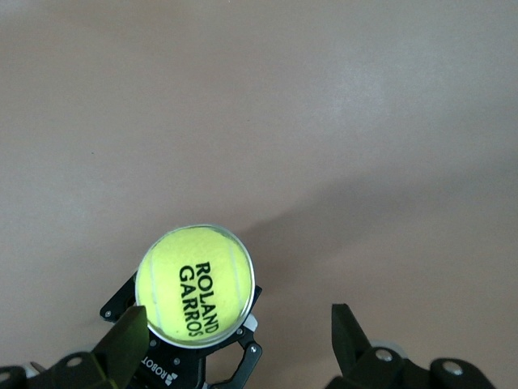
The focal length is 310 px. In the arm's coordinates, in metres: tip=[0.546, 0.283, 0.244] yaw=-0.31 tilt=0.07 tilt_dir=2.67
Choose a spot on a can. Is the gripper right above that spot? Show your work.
Can: at (240, 252)
Where the gripper would land: (247, 282)
Offset right in the image ≈ -0.005 m
Offset up in the image ≈ 0.018 m
Image right, in the arm's axes = (cos(yaw), sin(yaw)) = (cos(-0.31), sin(-0.31)) = (0.952, -0.305)
Image up, in the arm's axes = (-sin(yaw), cos(yaw)) = (0.305, 0.952)
Move = offset right × image right + offset up × image up = -0.005 × (0.952, -0.305) + 0.018 × (0.305, 0.952) = (0.001, 0.019) m
New position = tip + move = (0.546, 0.283) + (0.001, 0.019) = (0.547, 0.302) m
Length of the move = √(0.001² + 0.019²) = 0.019 m
Lined up (within 0.02 m)? 0.019 < 0.02, so yes
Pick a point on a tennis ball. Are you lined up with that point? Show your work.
Tennis ball: at (195, 285)
Where the gripper would land: (247, 282)
Offset right in the image ≈ -0.031 m
Offset up in the image ≈ 0.002 m
Image right, in the arm's axes = (cos(yaw), sin(yaw)) = (cos(-0.31), sin(-0.31)) = (0.952, -0.305)
Image up, in the arm's axes = (-sin(yaw), cos(yaw)) = (0.305, 0.952)
Move = offset right × image right + offset up × image up = -0.031 × (0.952, -0.305) + 0.002 × (0.305, 0.952) = (-0.029, 0.011) m
New position = tip + move = (0.546, 0.283) + (-0.029, 0.011) = (0.517, 0.294) m
Length of the move = √((-0.029)² + 0.011²) = 0.031 m
Lined up (within 0.02 m)? 0.031 ≥ 0.02, so no
